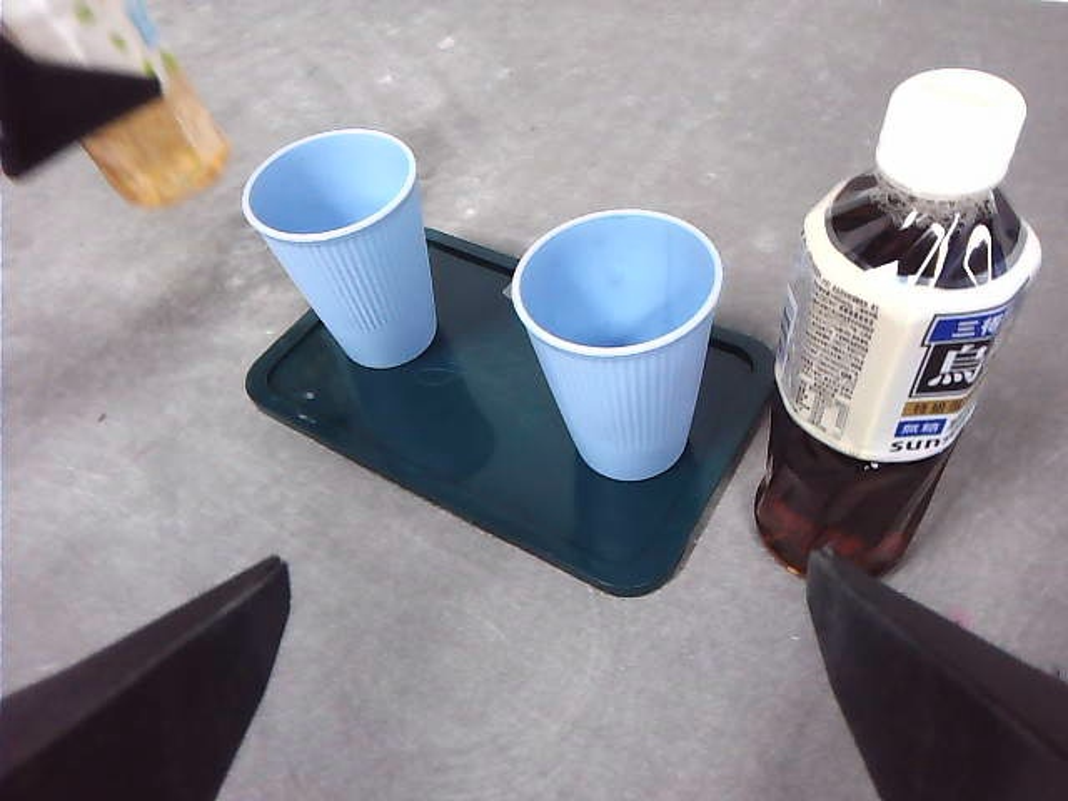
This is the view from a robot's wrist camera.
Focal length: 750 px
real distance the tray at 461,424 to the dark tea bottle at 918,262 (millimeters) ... 247
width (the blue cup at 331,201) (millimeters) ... 69
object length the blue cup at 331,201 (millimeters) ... 117
